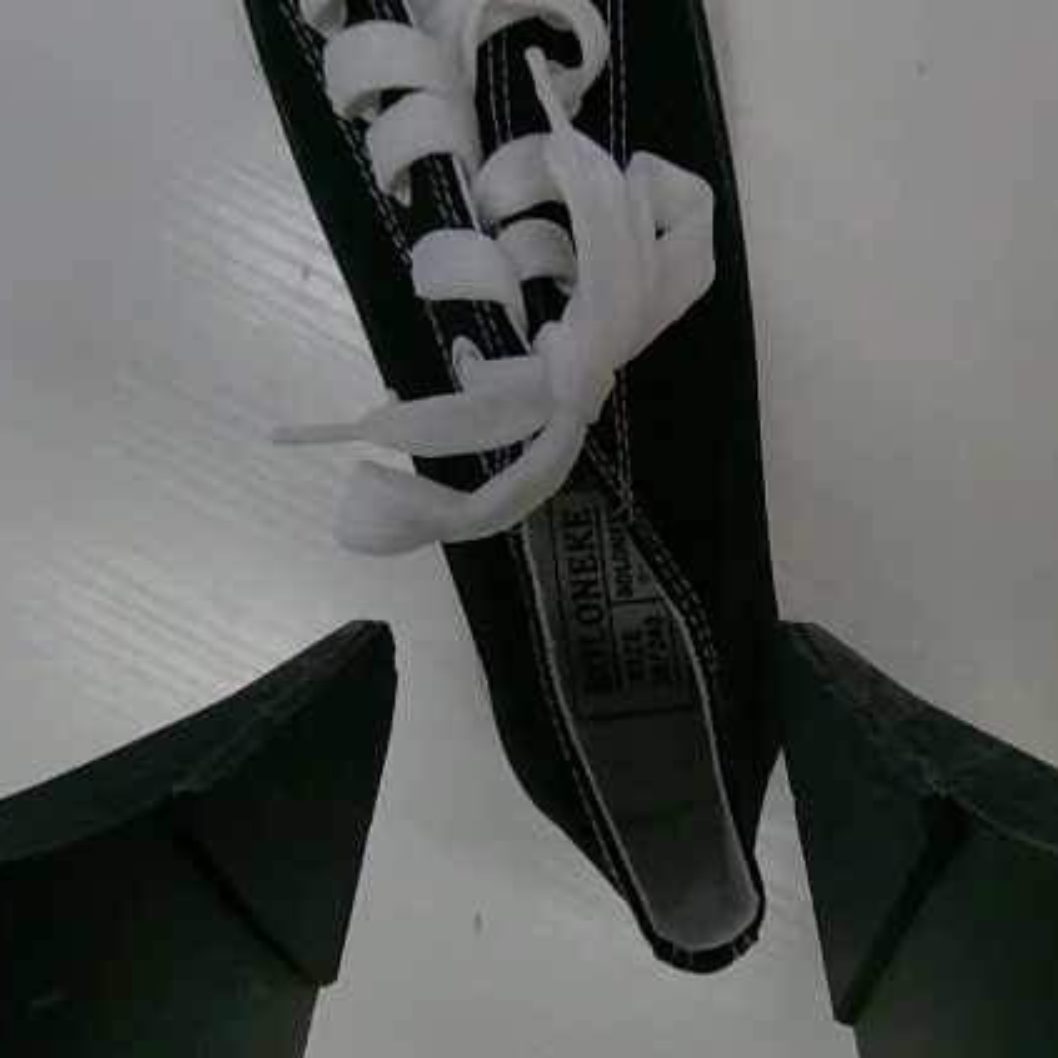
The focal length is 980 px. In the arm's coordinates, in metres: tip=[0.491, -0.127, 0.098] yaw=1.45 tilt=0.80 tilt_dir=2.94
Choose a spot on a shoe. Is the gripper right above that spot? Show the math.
Shoe: at (493, 88)
Where the gripper would land: (578, 627)
Gap right in the image ~ -0.011 m
Gap up in the image ~ 0.083 m
Image right, in the arm's axes = (cos(yaw), sin(yaw)) = (cos(1.45), sin(1.45)) = (0.121, 0.993)
Image up, in the arm's axes = (-sin(yaw), cos(yaw)) = (-0.993, 0.121)
Move = gap right * image right + gap up * image up = -0.011 * (0.121, 0.993) + 0.083 * (-0.993, 0.121) = (-0.084, -0.001) m
Goal = tip + move = (0.491, -0.127) + (-0.084, -0.001) = (0.407, -0.128) m
Distance to move = sqrt((-0.084)**2 + (-0.001)**2) = 0.084 m
Lined up (within 0.02 m)? 0.084 >= 0.02, so no
